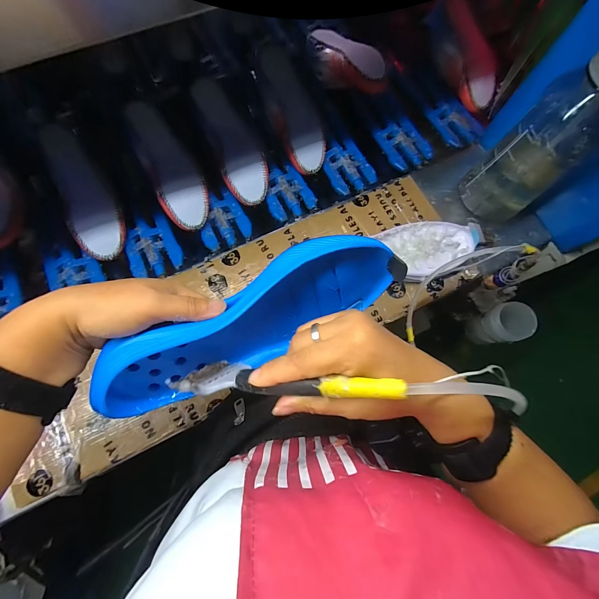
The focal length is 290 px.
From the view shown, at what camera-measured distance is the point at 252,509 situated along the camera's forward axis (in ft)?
0.58

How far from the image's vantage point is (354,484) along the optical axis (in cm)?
19.3

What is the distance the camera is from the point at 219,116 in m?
0.53

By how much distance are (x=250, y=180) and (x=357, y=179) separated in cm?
21.8

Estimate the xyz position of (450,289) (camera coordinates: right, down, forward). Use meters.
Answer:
(0.265, -0.018, 0.511)

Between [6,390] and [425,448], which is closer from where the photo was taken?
[6,390]

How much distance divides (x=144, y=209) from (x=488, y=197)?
649mm

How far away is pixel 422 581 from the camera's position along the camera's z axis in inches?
5.57

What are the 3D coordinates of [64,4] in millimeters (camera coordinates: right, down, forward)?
(-350, -441, 434)

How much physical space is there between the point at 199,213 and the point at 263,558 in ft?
1.70

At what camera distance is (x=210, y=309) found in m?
0.23

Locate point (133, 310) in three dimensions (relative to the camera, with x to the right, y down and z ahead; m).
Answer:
(-0.115, 0.008, 0.203)

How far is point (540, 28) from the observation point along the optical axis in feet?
1.56

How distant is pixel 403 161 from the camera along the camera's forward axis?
624mm

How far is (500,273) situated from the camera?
0.50 metres

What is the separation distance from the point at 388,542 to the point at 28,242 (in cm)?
74.5

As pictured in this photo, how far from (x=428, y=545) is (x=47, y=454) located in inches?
20.44

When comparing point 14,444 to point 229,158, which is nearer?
point 14,444

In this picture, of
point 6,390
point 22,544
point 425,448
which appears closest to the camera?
point 6,390

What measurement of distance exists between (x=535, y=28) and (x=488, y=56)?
174mm

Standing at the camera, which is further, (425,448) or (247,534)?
(425,448)

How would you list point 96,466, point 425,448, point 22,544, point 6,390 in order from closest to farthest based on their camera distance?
point 6,390 → point 425,448 → point 96,466 → point 22,544

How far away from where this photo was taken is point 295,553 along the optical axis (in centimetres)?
15.3
